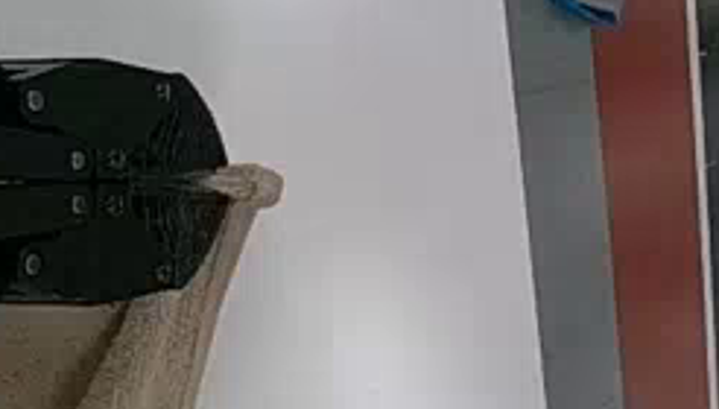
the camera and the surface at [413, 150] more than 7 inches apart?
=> yes
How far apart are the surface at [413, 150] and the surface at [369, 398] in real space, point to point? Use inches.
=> 6.5 inches
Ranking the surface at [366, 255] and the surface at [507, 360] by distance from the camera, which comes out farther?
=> the surface at [507, 360]
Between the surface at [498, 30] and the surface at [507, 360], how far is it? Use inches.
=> 10.2 inches
